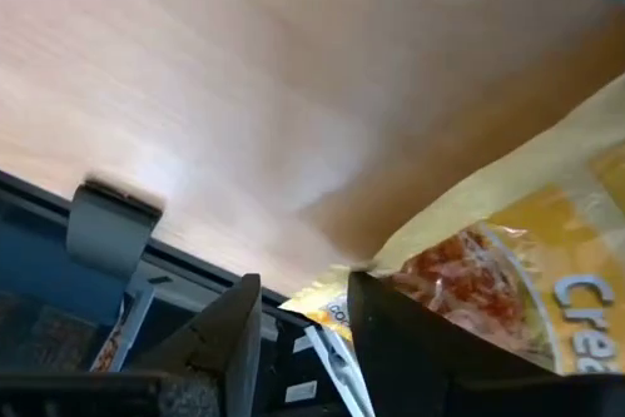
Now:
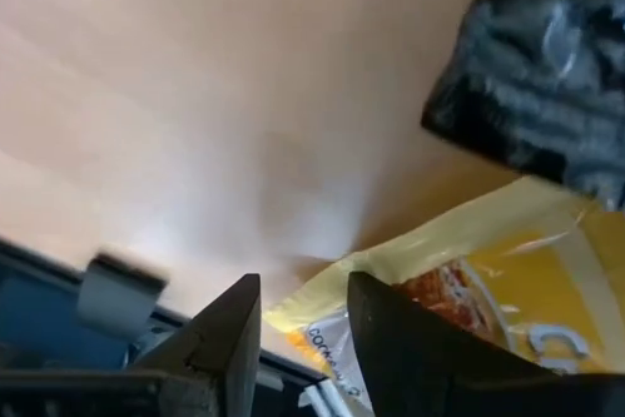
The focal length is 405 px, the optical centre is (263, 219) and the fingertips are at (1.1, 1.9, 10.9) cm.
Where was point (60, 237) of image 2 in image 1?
[47, 161]
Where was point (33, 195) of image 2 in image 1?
[14, 111]
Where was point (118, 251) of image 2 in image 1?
[109, 176]
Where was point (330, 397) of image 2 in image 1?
[330, 338]
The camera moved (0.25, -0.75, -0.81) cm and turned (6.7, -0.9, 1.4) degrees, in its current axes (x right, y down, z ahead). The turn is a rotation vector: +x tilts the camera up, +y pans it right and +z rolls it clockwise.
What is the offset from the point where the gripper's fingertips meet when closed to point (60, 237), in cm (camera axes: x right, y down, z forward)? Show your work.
Match in image 1: (47, 161)
Lens distortion: small
With the camera's turn undone = (47, 161) rotated by (-6.7, 0.9, -1.4) degrees = (56, 214)
Disparity in y = 214 − 237 = -23 px
Pixels from centre = 214 − 219 = -5 px
Depth = (focal length × move down − pixels from centre × move ahead) ÷ disparity = (405 × (-0.75) − (-5) × (-0.81)) ÷ (-23) = (-303.75 − 4.05) ÷ (-23) = -307.8 ÷ (-23) = 13.4 cm
Right of the camera = (x − centre x) × depth ÷ focal length = (60 − 263) × 13.4 ÷ 405 = -6.7 cm
Down from the camera = (y − centre y) × depth ÷ focal length = (237 − 219) × 13.4 ÷ 405 = 0.6 cm
Offset = (right, down, depth) − fingertips = (-6.7, 0.6, 13.4) − (1.1, 1.9, 10.9) = (-7.8, -1.3, 2.5) cm
Is that point where the fingertips would close? no
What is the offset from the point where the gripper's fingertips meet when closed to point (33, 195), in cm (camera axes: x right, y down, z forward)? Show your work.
Match in image 1: (14, 111)
Lens distortion: small
With the camera's turn undone = (14, 111) rotated by (-6.7, 0.9, -1.4) degrees = (26, 167)
Disparity in y = 167 − 195 = -28 px
Pixels from centre = 167 − 219 = -52 px
Depth = (focal length × move down − pixels from centre × move ahead) ÷ disparity = (405 × (-0.75) − (-52) × (-0.81)) ÷ (-28) = (-303.75 − 42.12) ÷ (-28) = -345.87 ÷ (-28) = 12.4 cm
Right of the camera = (x − centre x) × depth ÷ focal length = (33 − 263) × 12.4 ÷ 405 = -7.0 cm
Down from the camera = (y − centre y) × depth ÷ focal length = (195 − 219) × 12.4 ÷ 405 = -0.7 cm
Offset = (right, down, depth) − fingertips = (-7.0, -0.7, 12.4) − (1.1, 1.9, 10.9) = (-8.1, -2.6, 1.5) cm
Is that point where the fingertips would close? no
